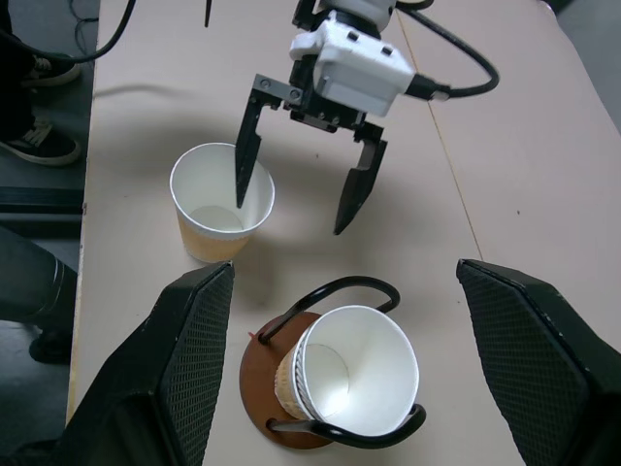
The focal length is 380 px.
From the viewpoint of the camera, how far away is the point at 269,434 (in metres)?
0.287

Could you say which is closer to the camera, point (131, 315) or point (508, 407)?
point (508, 407)

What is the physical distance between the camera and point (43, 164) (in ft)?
3.339

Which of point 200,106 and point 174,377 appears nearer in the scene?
point 174,377

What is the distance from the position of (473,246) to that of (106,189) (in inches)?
15.26

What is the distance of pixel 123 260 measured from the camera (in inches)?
12.22

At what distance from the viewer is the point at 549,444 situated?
0.219ft

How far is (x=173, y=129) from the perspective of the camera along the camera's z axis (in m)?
0.375

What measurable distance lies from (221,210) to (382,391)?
8.13 inches

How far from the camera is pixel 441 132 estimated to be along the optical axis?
1.647 feet

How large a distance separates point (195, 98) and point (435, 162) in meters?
0.291

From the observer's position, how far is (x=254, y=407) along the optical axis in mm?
290

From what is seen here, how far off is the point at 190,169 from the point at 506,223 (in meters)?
0.388

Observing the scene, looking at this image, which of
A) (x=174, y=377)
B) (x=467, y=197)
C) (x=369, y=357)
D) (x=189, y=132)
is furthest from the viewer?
(x=467, y=197)

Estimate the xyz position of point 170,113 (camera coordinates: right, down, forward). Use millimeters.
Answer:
(-135, -120, 382)

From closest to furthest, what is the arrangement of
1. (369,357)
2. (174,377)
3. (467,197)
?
(174,377) < (369,357) < (467,197)

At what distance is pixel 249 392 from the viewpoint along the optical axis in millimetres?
293

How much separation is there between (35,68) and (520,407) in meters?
1.375

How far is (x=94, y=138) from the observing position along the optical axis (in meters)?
0.348

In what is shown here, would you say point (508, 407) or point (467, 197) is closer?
point (508, 407)

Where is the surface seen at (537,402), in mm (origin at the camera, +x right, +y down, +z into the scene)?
(43, 31, 70)

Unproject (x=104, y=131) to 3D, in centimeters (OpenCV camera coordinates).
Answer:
(-18.6, -9.4, 35.3)

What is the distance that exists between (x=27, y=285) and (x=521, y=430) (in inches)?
19.69
